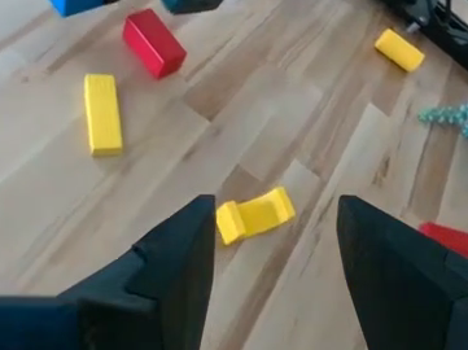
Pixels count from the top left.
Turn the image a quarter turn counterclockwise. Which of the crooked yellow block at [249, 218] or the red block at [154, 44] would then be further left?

The red block

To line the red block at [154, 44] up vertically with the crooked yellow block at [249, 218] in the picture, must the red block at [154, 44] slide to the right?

Yes

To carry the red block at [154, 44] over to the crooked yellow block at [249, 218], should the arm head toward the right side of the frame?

Yes

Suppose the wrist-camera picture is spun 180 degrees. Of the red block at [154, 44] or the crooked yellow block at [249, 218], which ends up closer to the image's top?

The crooked yellow block

